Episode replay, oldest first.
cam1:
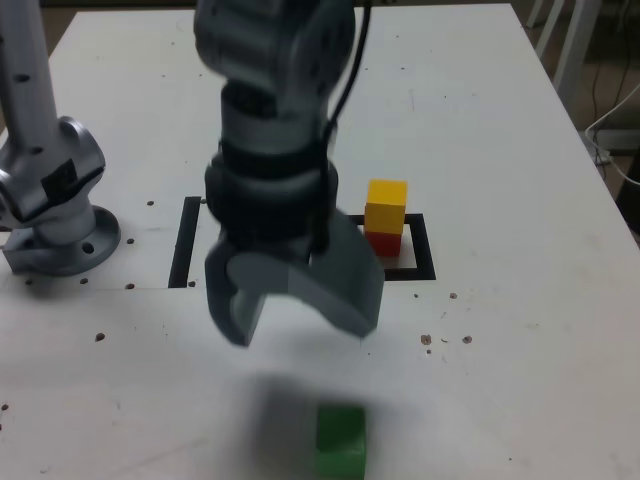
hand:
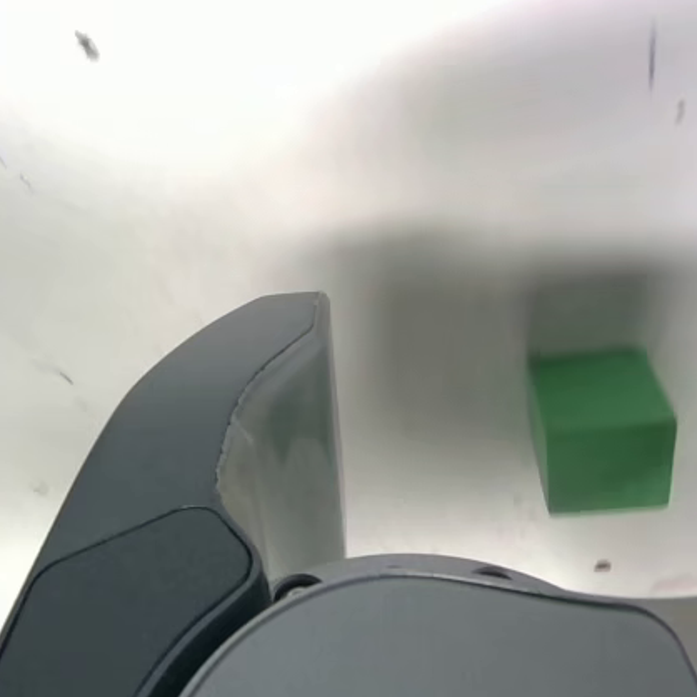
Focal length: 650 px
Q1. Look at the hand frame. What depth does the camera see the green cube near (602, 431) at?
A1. 20.4 cm

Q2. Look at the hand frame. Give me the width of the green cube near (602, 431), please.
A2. 4.2 cm

